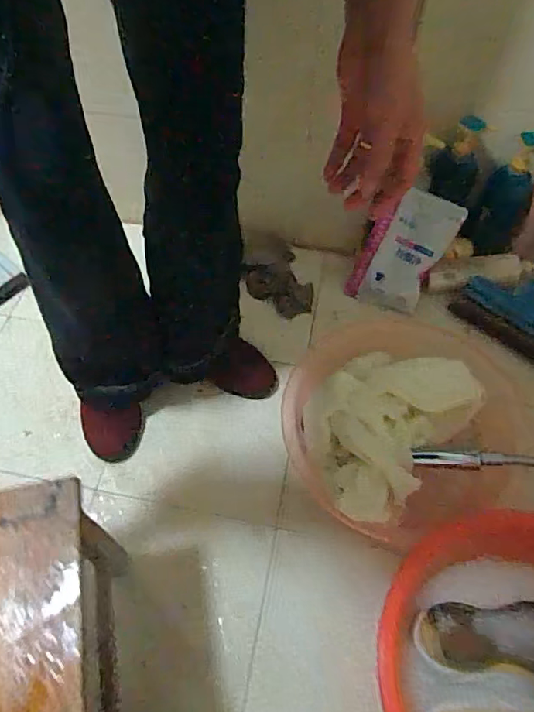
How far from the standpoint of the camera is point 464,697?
2.126 feet

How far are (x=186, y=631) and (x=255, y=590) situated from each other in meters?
0.114

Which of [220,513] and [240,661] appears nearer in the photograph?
[240,661]

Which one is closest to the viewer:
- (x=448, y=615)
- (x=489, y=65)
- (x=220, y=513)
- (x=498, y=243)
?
(x=448, y=615)

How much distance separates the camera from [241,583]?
76.6cm

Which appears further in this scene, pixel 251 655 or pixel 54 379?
pixel 54 379

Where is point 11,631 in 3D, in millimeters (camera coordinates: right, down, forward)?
(-233, 251, 455)

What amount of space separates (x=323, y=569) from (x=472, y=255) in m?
0.695

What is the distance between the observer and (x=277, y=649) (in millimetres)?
719

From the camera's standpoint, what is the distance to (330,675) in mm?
699

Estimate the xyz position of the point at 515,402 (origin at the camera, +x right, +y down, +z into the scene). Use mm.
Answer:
(463, 86, 933)

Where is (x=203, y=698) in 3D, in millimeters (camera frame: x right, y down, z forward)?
(-86, 467, 683)

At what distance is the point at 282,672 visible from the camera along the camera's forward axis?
70.3 cm

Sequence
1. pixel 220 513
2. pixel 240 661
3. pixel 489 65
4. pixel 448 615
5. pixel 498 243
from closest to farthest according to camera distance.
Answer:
pixel 448 615
pixel 240 661
pixel 220 513
pixel 489 65
pixel 498 243

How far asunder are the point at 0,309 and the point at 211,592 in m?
0.692

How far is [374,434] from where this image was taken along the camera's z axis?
2.343ft

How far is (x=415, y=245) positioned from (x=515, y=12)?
1.350 feet

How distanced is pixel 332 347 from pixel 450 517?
0.382 m

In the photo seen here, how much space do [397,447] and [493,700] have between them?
0.338m

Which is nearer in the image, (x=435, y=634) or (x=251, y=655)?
(x=435, y=634)

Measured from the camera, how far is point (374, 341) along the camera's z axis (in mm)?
994

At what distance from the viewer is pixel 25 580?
477 mm

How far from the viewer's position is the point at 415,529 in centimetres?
79.5
